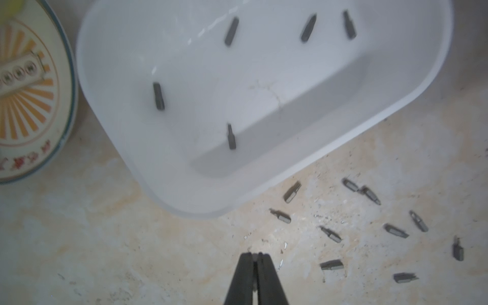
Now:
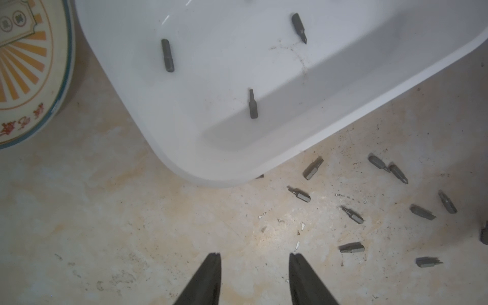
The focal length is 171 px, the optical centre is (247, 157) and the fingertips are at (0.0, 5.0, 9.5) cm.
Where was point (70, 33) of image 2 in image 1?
[73, 79]
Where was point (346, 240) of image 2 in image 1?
[327, 258]
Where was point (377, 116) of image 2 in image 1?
[349, 144]
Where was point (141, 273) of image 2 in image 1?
[137, 290]
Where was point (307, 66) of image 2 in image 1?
[283, 102]
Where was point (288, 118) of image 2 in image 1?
[266, 149]
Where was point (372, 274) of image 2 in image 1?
[353, 290]
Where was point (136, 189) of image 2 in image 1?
[132, 213]
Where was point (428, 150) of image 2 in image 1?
[398, 174]
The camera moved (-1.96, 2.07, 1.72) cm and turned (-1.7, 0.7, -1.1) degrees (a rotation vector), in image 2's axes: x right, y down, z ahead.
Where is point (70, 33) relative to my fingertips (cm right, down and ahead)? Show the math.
In image 1: (73, 79)
Lens distortion: small
With the camera's turn undone = (73, 79) rotated by (1.7, -0.7, 1.1) degrees = (68, 68)
Parallax in y = 68 - 33 = 35 px
Pixels from centre = 68 - 157 = -89 px
Depth = (focal length * move down - pixels from centre * move ahead) / parallax = (171 * 2.07 - (-89) * 1.72) / 35 = (353.97 - (-153.08)) / 35 = 507.05 / 35 = 14.5 cm
Right of the camera ≈ -15.1 cm
Down from the camera ≈ -9.9 cm
Offset = (right, down, depth) - fingertips = (-15.1, -9.9, 14.5) - (0.0, 5.0, 9.5) = (-15.1, -14.9, 5.0) cm
Between the fingers? no
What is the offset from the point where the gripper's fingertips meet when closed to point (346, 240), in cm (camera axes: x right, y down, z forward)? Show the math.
In image 1: (327, 258)
Lens distortion: small
With the camera's turn undone = (327, 258) rotated by (1.7, -0.7, 1.1) degrees = (321, 252)
Parallax in x = 321 - 346 = -25 px
Pixels from centre = 321 - 247 = 74 px
Depth = (focal length * move right - pixels from centre * move ahead) / parallax = (171 * (-1.96) - 74 * 1.72) / (-25) = (-335.16 - 127.28) / (-25) = -462.44 / (-25) = 18.5 cm
Right of the camera ≈ 10.7 cm
Down from the camera ≈ 8.4 cm
Offset = (right, down, depth) - fingertips = (10.7, 8.4, 18.5) - (0.0, 5.0, 9.5) = (10.7, 3.4, 9.0) cm
Between the fingers? no
